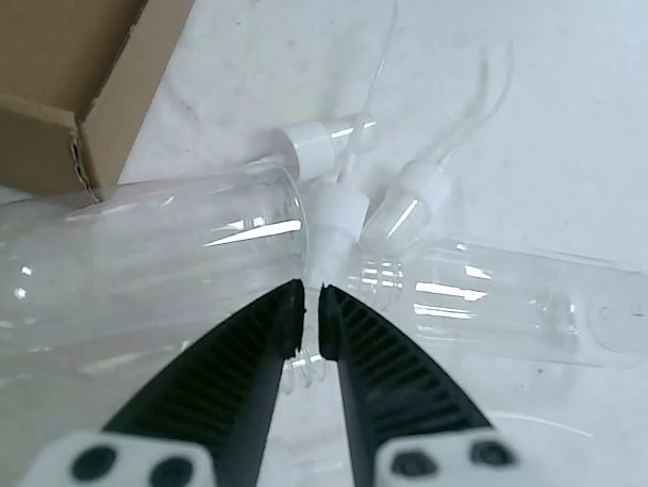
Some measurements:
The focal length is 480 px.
**Question:** How far do you reckon pixel (616, 61) is from pixel (419, 443)? Report lengths in centimetres. Digits only.
**Answer:** 31.2

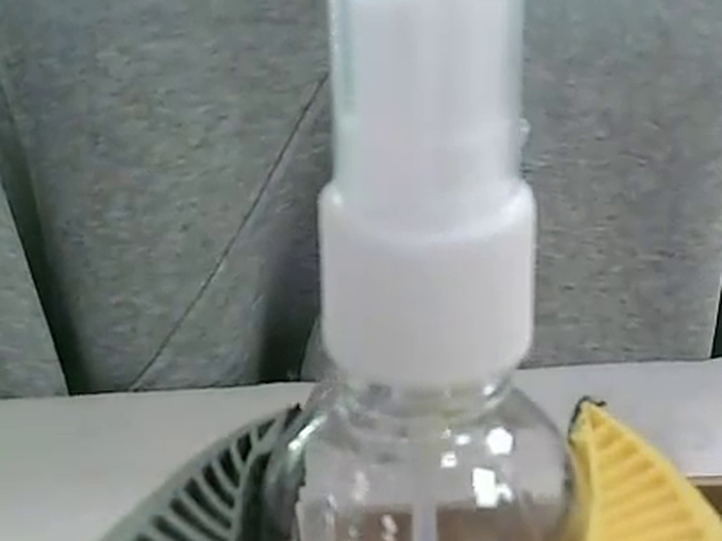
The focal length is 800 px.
**Question:** How far do you reckon pixel (611, 276) is from pixel (117, 197)? Report lengths in centimetres. Digits only.
**Answer:** 21.2

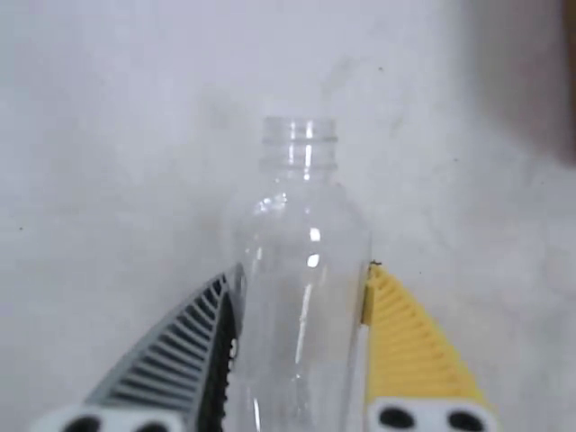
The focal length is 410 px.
**Question:** How far do you reckon pixel (159, 318) is from pixel (71, 321)? Report lengths in centimetres. Digits only.
**Answer:** 3.5

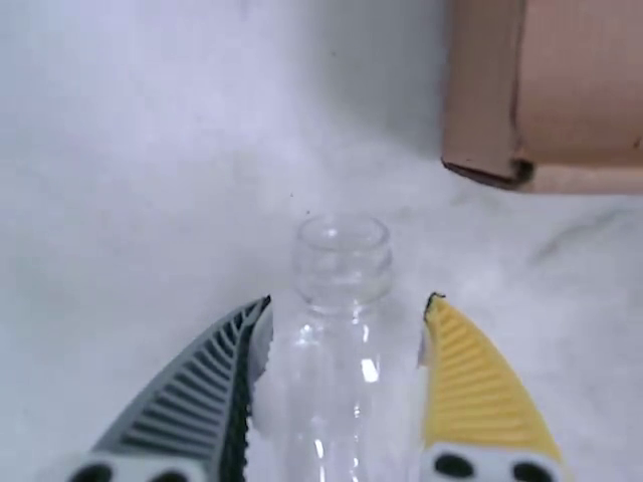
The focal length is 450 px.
**Question:** How far do you reckon pixel (7, 154) is from pixel (428, 318)? Report lengths in centimetres. Digits only.
**Answer:** 12.4

